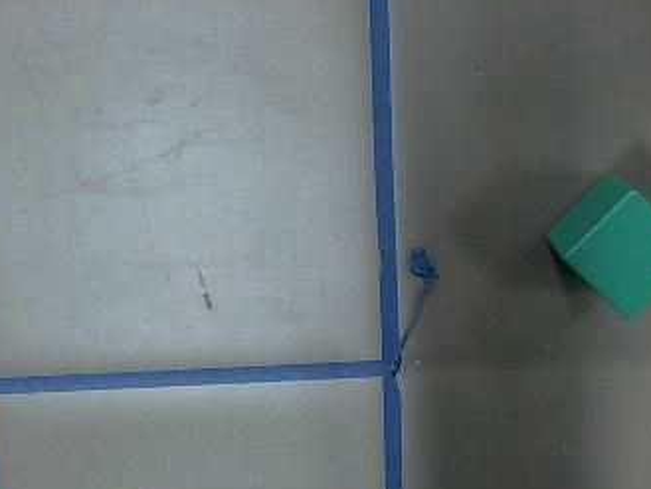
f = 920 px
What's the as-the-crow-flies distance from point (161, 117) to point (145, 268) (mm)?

85

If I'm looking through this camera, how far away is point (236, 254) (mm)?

510

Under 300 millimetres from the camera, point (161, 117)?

no

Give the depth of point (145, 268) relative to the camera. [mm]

514

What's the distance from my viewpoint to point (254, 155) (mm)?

495

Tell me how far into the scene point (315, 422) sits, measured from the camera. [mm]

535

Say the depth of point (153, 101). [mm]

489

